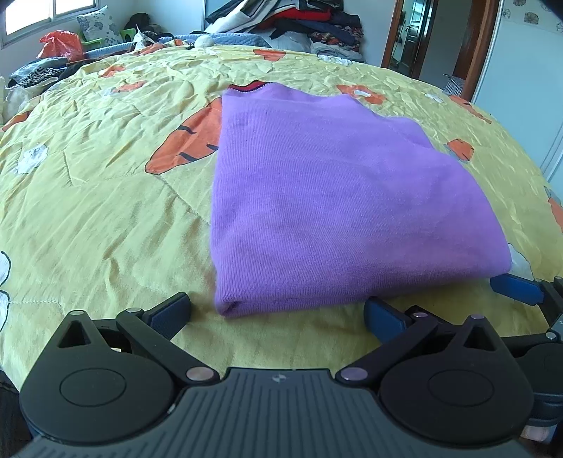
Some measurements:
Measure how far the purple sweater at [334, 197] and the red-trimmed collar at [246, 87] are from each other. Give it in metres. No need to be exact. It's about 0.28 m.
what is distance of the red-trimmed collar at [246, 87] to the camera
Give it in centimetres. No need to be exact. Roughly 35 cm.
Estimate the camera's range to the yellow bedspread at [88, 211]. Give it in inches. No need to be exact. The depth is 7 in.
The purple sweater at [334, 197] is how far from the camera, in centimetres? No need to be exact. It's roughly 18 cm from the lens.
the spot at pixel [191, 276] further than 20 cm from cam no
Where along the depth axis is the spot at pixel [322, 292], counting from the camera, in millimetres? 136 mm or so.
